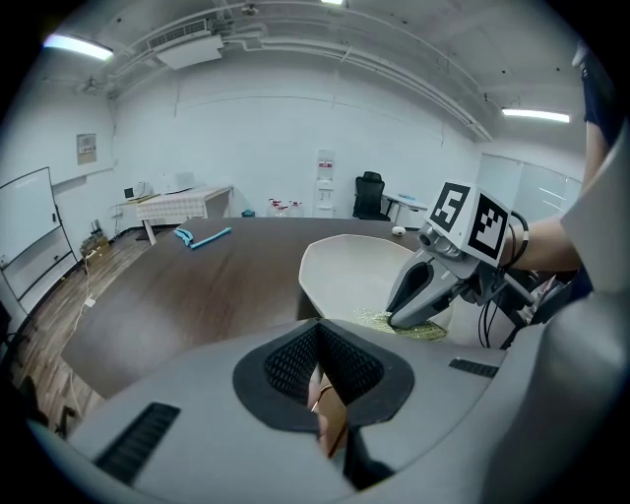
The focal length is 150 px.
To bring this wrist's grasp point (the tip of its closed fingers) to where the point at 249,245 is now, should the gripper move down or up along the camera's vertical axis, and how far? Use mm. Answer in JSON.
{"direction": "up", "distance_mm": 62}

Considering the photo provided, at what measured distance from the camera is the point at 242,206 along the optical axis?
2.447m

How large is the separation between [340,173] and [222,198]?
2.078m

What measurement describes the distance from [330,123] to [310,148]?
0.574 meters

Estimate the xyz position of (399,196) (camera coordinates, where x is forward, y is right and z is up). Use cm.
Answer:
(266.7, 160.9, 102.9)

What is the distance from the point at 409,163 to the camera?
8.679 feet

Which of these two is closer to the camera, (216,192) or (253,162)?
(216,192)

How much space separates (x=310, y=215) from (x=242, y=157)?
1561 millimetres

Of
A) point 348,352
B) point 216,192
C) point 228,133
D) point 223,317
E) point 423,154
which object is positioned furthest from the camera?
point 423,154

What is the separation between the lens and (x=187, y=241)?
17.20 inches

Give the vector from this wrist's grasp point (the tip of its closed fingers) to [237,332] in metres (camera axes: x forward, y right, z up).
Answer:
(0.116, -0.151, -0.097)

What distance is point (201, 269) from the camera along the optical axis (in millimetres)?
350

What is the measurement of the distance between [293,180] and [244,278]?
8.014 feet

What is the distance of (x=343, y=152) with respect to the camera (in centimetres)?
236.3

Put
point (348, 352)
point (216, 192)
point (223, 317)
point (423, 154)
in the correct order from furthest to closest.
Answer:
point (423, 154)
point (216, 192)
point (223, 317)
point (348, 352)

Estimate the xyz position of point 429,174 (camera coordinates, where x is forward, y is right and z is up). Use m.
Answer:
(2.821, 2.628, 1.732)

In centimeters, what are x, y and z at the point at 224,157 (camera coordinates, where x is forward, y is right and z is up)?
(203.1, -156.4, 153.0)

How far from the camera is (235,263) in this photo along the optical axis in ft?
1.291

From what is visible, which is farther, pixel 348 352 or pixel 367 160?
pixel 367 160

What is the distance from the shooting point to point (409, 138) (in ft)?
7.899

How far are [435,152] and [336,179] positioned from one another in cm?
266.6

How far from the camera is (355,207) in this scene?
2545mm

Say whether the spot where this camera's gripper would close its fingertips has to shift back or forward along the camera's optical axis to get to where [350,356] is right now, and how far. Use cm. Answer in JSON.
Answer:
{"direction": "back", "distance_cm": 4.0}

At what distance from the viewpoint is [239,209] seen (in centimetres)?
245.7

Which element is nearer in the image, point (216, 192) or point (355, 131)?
point (216, 192)

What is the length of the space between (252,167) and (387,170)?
99.63 inches

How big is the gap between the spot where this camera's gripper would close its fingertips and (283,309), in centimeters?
20.5
